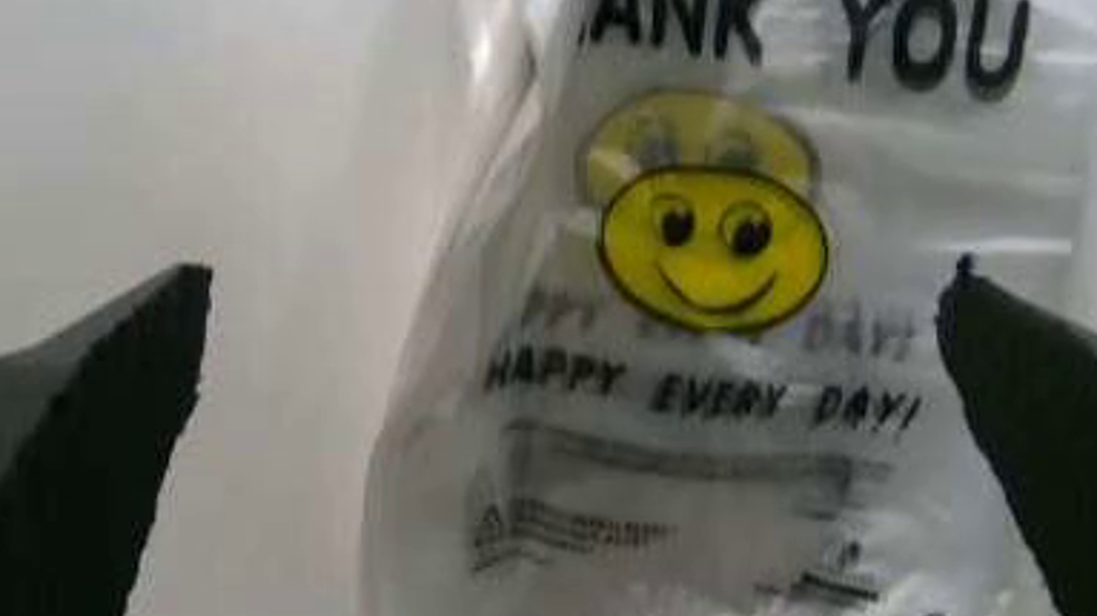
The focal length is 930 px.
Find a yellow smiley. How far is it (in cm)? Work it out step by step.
Position in the image: (711, 247)
Opposite edges: (601, 228), (802, 195)
Span in pixels = sqrt((802 - 601)^2 + (228 - 195)^2) = 204 px
True span ≈ 9.2 cm
Depth = focal length * true span / span in pixels = 930 * 9.2 / 204 = 41.9 cm
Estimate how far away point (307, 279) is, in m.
0.424
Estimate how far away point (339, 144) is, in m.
0.408
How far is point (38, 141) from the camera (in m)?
0.379
